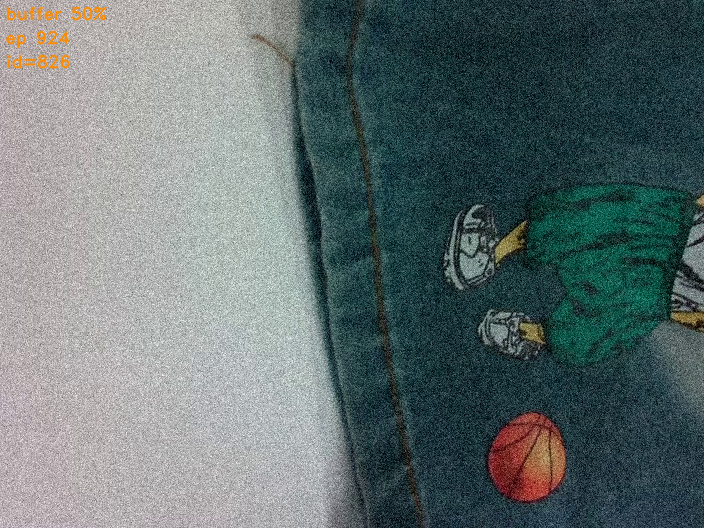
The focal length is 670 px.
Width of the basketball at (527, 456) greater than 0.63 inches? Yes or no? yes
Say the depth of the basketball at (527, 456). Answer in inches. around 8.0 inches
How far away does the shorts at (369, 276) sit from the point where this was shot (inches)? around 7.2 inches
